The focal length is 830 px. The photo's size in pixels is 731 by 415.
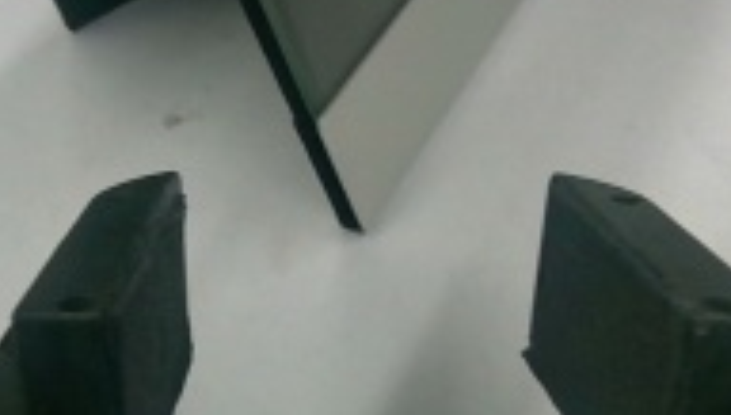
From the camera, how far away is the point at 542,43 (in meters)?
0.182

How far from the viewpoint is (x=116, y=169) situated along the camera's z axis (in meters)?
0.171

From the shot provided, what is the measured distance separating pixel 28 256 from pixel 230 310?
0.145ft

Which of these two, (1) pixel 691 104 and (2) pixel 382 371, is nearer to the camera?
(2) pixel 382 371

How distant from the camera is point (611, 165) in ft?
0.532

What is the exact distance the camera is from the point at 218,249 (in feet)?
0.519

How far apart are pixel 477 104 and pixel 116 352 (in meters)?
0.115

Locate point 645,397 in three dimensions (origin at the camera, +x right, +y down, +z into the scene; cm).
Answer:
(2.7, 1.9, 8.1)

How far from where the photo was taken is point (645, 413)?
0.081 metres

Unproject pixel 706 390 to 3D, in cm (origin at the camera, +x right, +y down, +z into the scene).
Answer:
(3.1, 1.7, 7.7)

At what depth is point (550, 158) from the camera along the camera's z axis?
0.539 ft

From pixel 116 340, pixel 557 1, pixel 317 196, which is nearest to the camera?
pixel 116 340

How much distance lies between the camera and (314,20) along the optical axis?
131mm

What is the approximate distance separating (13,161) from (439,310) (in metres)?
0.098

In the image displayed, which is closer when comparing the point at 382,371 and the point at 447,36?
the point at 382,371

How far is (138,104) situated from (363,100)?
0.060m

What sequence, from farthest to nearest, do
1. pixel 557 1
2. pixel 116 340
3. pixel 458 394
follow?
pixel 557 1 → pixel 458 394 → pixel 116 340

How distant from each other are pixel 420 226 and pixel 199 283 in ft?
0.141

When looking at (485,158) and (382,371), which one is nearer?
(382,371)

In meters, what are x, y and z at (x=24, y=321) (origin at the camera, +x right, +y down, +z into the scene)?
(-0.031, 0.010, 0.073)

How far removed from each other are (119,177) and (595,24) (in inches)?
4.17

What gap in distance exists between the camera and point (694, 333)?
7.5 centimetres

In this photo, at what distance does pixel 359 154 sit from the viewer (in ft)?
0.493
